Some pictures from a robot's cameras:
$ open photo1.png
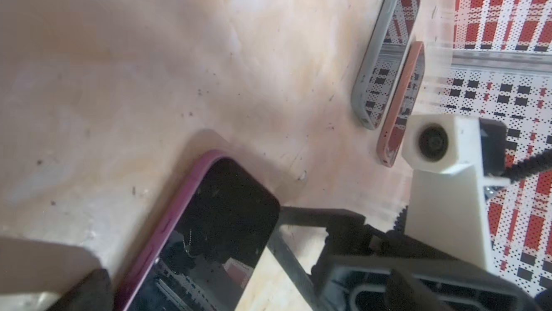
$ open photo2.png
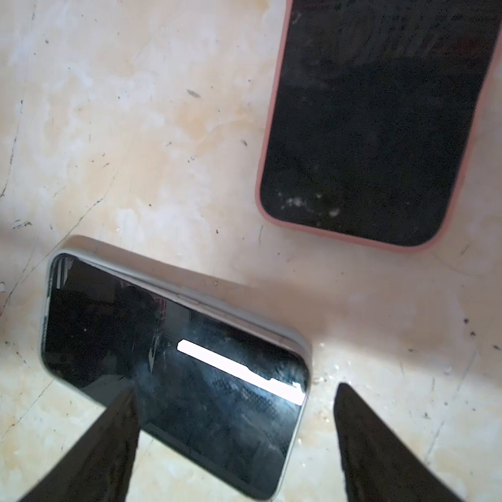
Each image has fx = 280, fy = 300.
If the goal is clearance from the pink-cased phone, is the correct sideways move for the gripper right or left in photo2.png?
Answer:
left
